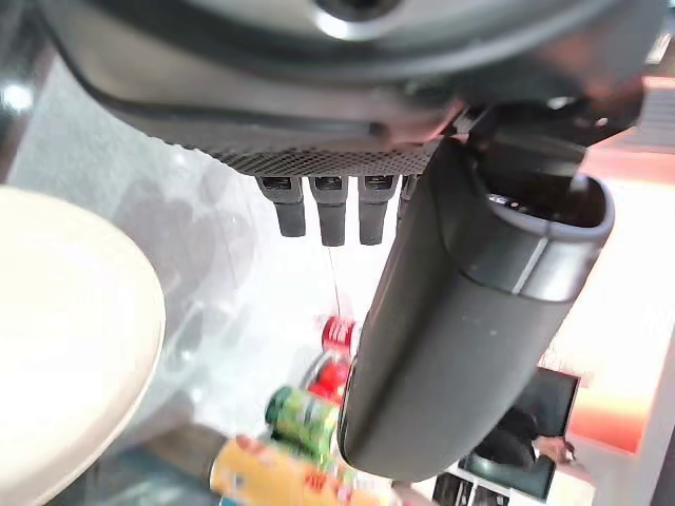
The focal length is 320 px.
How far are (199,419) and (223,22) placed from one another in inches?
15.90

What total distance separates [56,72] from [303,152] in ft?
0.68

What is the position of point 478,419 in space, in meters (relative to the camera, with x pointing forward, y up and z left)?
(0.074, -0.035, -0.029)

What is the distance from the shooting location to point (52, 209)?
0.18m

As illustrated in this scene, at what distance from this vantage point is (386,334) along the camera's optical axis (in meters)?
0.07

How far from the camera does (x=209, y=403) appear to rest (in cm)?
37.0

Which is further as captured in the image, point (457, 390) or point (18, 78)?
point (18, 78)

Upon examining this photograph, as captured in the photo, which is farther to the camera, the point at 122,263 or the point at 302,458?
the point at 302,458

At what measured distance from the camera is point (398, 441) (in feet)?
0.26

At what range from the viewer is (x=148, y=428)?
30.0 centimetres

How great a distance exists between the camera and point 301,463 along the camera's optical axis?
1.229 ft

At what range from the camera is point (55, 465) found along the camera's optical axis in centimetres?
21.1

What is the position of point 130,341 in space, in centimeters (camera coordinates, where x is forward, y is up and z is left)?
(23.2, -5.1, 16.0)

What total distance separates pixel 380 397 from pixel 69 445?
0.26 m

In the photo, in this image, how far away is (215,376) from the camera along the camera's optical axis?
1.214 ft

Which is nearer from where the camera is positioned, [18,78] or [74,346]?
[18,78]

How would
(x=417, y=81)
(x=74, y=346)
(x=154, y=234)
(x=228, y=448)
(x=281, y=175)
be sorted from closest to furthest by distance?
(x=417, y=81), (x=281, y=175), (x=74, y=346), (x=154, y=234), (x=228, y=448)

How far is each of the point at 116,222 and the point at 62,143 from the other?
6.0 centimetres

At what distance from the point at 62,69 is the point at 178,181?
10.2 centimetres

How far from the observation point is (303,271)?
19.43 inches

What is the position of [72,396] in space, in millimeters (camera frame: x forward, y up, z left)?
(213, -85, 187)

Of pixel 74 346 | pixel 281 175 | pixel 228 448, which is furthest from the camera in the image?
pixel 228 448

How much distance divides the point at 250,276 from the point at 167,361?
127mm
